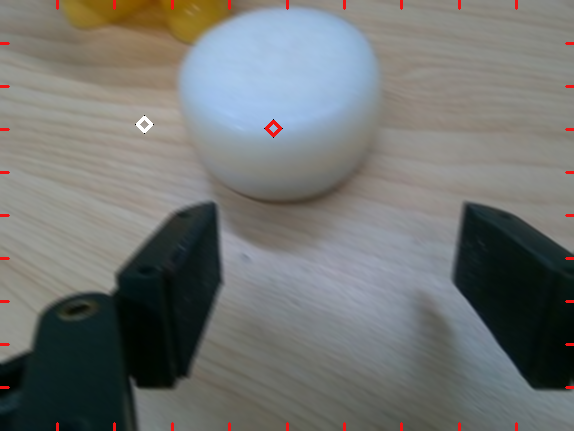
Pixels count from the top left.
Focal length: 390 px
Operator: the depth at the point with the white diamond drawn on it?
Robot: 0.16 meters.
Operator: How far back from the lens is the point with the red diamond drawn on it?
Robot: 0.11 meters.
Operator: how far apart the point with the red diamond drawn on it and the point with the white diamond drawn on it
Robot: 0.08 meters.
